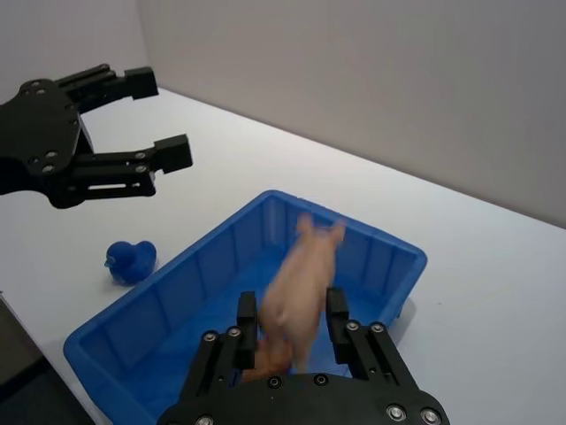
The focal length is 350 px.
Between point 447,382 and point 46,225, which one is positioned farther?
point 46,225

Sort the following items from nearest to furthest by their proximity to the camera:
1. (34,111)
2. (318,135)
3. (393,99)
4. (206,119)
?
(34,111) → (393,99) → (318,135) → (206,119)

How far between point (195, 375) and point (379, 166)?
0.499 metres

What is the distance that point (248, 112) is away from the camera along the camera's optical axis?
2.352 feet

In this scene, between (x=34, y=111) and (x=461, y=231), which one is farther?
(x=461, y=231)

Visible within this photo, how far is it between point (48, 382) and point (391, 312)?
1.045 meters

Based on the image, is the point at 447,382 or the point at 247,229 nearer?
the point at 447,382

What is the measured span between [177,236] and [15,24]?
542 mm

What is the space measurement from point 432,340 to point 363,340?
0.213 m

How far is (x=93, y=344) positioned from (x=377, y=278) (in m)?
0.250

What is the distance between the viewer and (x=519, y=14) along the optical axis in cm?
38.1

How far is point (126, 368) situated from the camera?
0.280m

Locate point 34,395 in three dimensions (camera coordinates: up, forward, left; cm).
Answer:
(-47.7, 90.2, 64.4)

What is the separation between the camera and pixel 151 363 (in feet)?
0.956

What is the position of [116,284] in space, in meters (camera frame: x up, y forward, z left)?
(-0.077, 0.371, 0.177)

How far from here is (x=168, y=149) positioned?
18.6 centimetres

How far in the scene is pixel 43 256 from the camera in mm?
406

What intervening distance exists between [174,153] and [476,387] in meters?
0.295

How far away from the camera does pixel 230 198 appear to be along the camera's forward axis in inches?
19.57

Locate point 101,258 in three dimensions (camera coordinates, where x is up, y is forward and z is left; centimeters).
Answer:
(-5.3, 40.3, 21.0)

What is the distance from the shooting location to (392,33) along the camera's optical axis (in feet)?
1.545

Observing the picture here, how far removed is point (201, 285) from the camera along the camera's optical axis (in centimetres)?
32.5

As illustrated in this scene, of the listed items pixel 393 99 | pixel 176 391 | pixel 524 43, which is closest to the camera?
pixel 176 391
